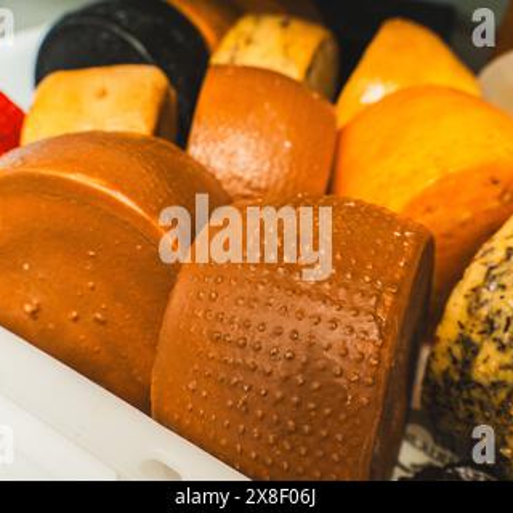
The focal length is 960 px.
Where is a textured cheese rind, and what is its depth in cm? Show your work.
Position in the image: (103, 103)
Opposite edges: (31, 108), (175, 98)
Size in the image = √((175 - 31)² + (108 - 98)²) = 144 px
Actual size ≈ 9.8 cm
Distance = focal length × actual size / size in the image = 960 × 9.8 / 144 = 65.3 cm
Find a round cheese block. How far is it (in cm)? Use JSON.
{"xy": [72, 247], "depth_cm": 54.5}
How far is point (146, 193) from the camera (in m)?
0.53
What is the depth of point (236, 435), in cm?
50.2
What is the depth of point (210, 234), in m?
0.52
